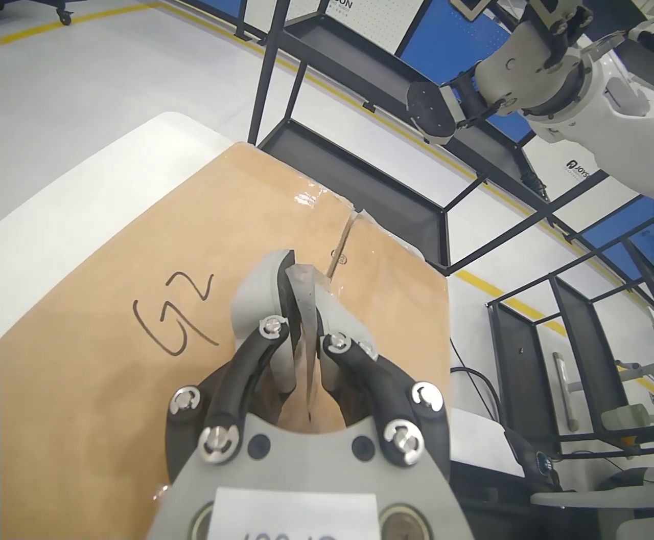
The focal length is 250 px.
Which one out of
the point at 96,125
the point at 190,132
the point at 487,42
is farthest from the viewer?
the point at 487,42

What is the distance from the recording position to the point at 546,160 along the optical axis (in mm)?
2323

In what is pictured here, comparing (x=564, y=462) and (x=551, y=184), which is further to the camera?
(x=551, y=184)

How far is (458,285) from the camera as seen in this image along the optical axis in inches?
60.30

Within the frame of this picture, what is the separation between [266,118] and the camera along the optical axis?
166.7cm

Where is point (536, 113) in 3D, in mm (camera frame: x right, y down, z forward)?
(230, -165, 230)

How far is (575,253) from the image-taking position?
2712 mm

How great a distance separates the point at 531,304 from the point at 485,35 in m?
2.208

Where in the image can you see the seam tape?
[308,308]

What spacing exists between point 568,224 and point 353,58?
12.380 feet

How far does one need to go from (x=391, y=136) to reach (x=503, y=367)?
7.009 feet

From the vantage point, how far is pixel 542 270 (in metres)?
2.107

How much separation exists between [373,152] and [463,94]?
2.023m

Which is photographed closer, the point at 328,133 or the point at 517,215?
the point at 328,133

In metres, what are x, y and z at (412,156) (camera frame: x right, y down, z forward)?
(0.941, -1.108, 2.262)

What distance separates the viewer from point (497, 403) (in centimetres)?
116.6

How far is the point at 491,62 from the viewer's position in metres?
0.192

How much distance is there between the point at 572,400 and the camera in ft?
4.415
